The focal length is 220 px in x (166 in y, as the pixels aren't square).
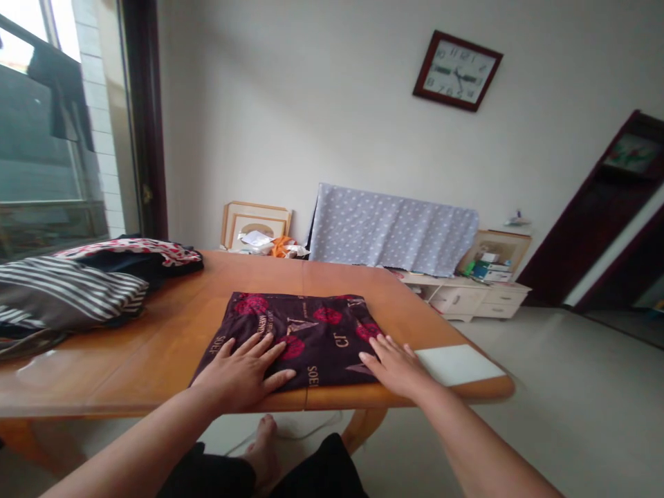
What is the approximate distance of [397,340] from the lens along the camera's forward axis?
1.754 feet

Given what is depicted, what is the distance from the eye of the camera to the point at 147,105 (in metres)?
1.138

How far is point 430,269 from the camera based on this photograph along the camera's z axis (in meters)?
1.911

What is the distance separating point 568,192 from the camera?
2066 mm

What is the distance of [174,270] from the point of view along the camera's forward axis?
71.4cm

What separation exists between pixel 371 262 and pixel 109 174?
1.805 metres

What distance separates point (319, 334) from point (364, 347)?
0.104m

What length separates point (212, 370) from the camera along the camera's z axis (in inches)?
12.97

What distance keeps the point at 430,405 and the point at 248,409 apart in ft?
0.846

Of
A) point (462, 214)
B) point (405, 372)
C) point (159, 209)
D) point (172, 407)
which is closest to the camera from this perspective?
point (172, 407)

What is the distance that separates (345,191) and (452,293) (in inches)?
57.23

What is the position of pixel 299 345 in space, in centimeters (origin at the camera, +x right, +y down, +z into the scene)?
(-6.8, 26.4, 44.5)

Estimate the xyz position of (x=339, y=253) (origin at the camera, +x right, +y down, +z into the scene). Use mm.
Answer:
(62, 43, 1702)

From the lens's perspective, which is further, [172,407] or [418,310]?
[418,310]

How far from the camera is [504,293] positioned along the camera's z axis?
200.3 cm

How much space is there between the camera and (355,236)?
1653 millimetres

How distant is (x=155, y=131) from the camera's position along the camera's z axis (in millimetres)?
1226

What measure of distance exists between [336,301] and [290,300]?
0.134m

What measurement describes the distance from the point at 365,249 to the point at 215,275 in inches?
45.80

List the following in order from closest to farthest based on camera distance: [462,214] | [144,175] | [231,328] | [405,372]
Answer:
[405,372] → [231,328] → [144,175] → [462,214]

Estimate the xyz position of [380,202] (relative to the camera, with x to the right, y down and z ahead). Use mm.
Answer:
(345, -441, 1575)

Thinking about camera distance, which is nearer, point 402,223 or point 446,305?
point 402,223

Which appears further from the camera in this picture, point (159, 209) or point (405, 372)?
point (159, 209)
